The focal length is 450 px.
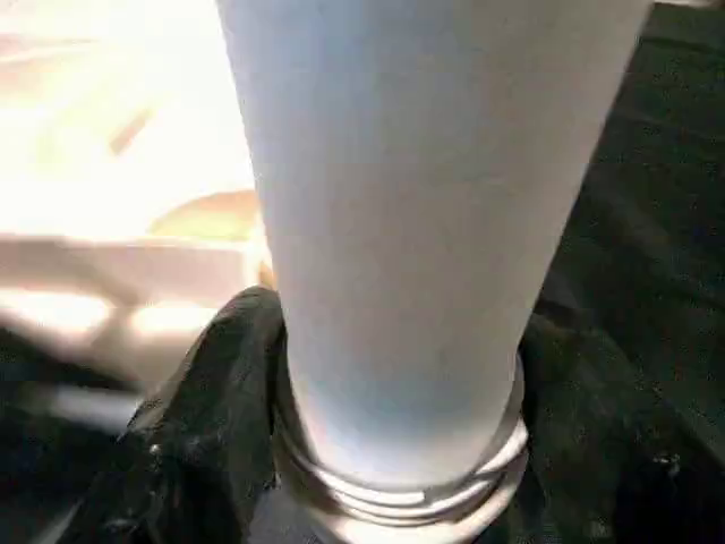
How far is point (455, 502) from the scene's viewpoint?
86mm

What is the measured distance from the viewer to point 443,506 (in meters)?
0.086

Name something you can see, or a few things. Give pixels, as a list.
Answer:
- tube (419, 204)
